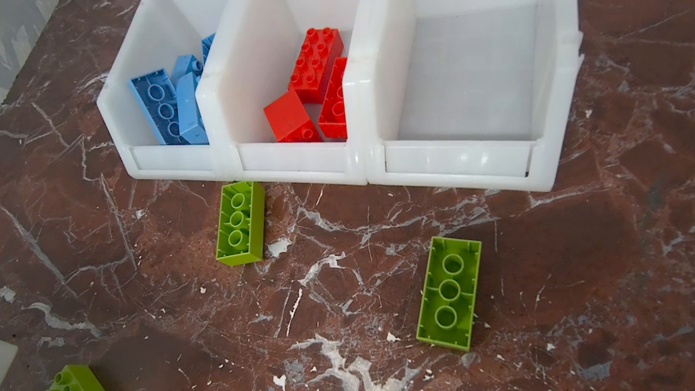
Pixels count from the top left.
**After a horizontal flip of the picture, which one should I tell a viewer is the rightmost, the green brick at <456, 254> or the green lego at <243, 197>?**
the green lego

**Would panning the wrist camera slightly left bring the green brick at <456, 254> nearer the image centre?**
no

